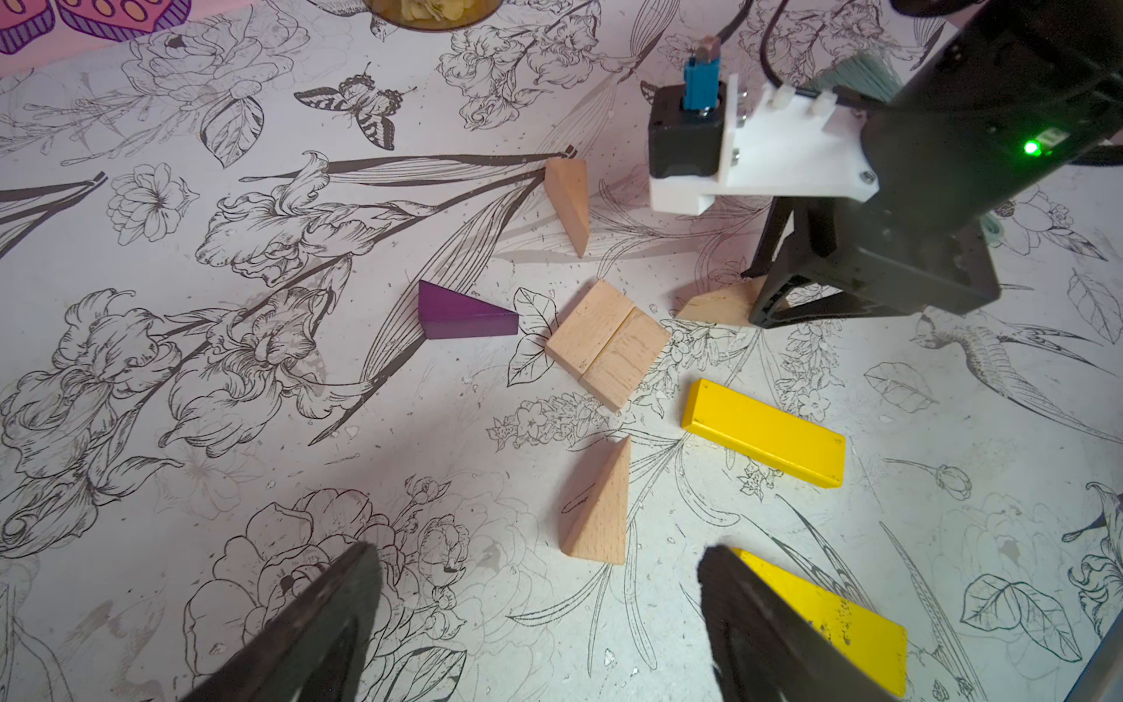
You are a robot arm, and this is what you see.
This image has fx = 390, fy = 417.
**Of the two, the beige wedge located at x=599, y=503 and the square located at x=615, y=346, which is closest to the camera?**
the beige wedge

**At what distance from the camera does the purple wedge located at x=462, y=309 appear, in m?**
0.232 m

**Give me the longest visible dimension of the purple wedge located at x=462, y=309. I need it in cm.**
5.4 cm

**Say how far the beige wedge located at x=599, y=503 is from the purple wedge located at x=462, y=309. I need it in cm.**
12.5 cm

